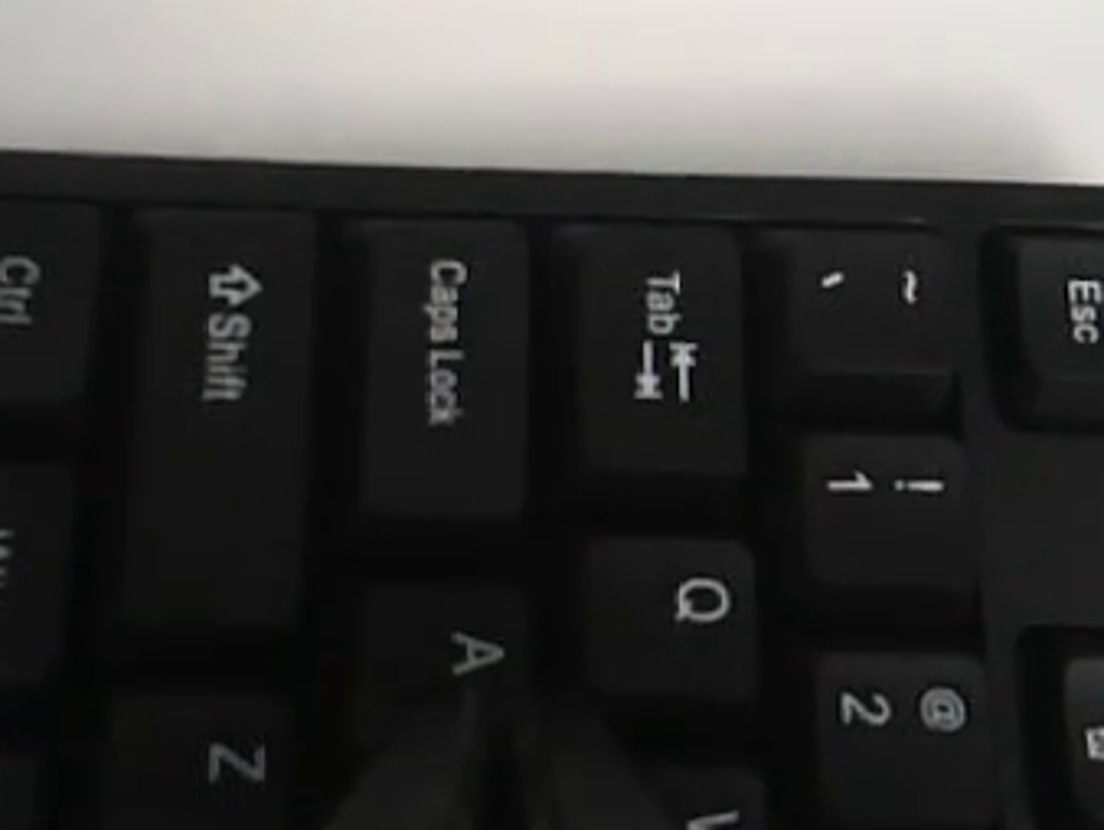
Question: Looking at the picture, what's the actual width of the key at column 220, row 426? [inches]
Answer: I'd estimate 0.6 inches.

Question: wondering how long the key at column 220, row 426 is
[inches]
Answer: close to 1.5 inches

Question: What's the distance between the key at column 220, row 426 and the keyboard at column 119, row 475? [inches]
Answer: About 0.4 inches, straight-line.

